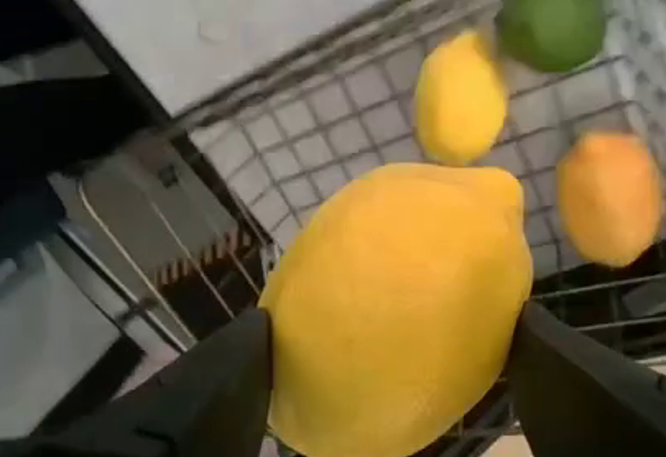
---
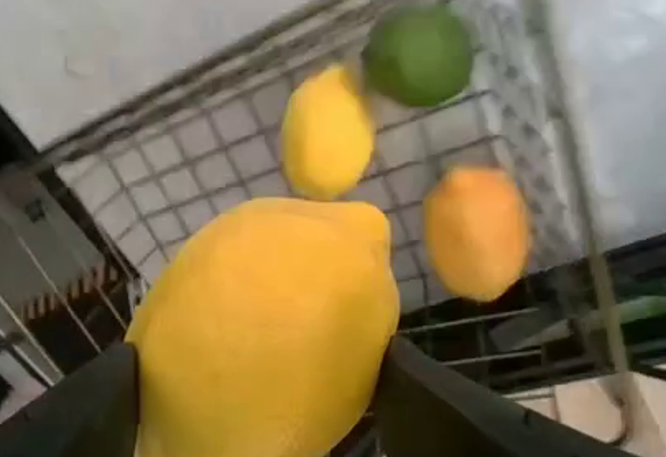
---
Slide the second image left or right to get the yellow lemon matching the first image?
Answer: right
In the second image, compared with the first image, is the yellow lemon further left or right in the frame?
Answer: left
